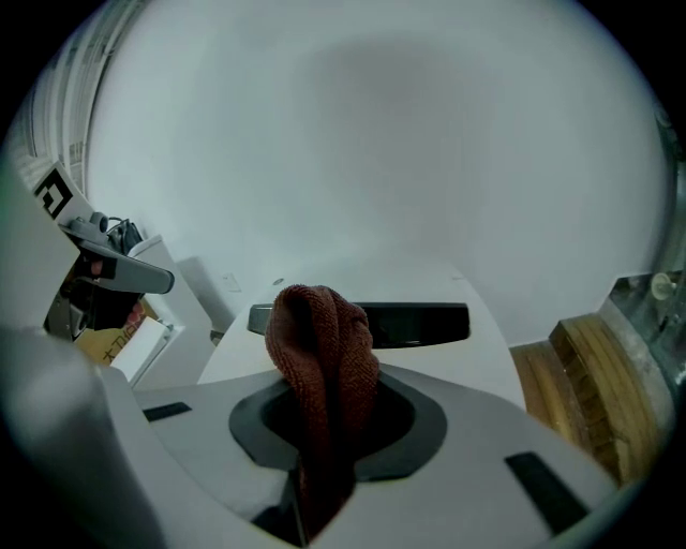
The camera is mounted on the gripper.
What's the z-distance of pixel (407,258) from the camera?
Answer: 28.4 centimetres
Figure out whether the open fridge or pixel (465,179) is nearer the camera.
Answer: I can't find the open fridge in this picture.
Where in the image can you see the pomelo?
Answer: The camera can't see the pomelo from here.
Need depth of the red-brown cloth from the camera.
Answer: 7.5 centimetres
